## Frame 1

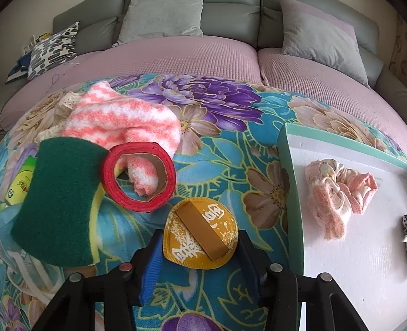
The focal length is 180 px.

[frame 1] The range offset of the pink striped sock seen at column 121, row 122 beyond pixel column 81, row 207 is 4.5 cm.
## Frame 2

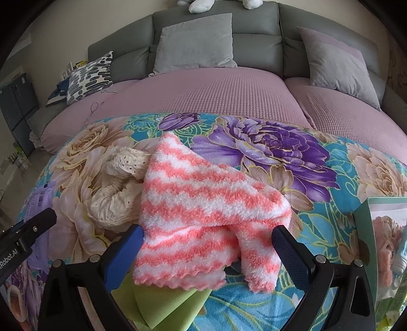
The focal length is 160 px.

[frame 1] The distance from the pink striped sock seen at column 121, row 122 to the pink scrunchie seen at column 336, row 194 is 18.5 cm.
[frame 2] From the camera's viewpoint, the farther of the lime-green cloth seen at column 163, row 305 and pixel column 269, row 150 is pixel column 269, row 150.
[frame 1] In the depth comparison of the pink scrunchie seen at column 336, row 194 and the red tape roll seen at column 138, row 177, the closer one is the pink scrunchie.
